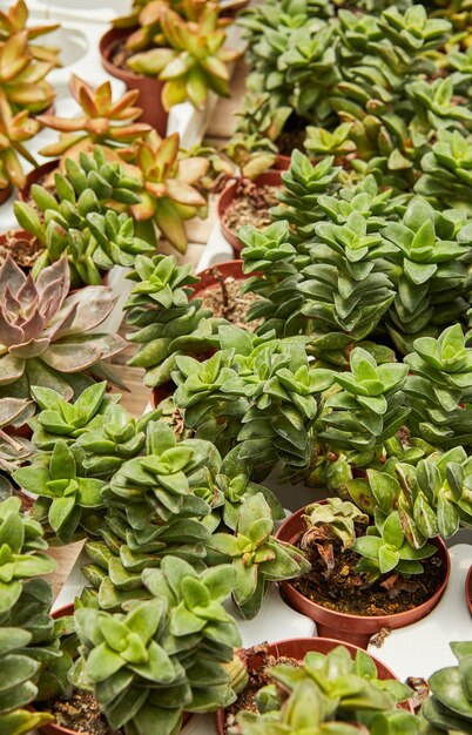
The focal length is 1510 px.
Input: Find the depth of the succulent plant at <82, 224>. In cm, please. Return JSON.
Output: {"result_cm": 93.2}
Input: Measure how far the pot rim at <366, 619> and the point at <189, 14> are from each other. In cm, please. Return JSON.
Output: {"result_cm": 56.8}
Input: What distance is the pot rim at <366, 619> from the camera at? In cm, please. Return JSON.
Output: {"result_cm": 77.6}
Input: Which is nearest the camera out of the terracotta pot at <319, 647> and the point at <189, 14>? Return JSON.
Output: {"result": "terracotta pot at <319, 647>"}
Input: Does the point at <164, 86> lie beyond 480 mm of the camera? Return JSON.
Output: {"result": true}
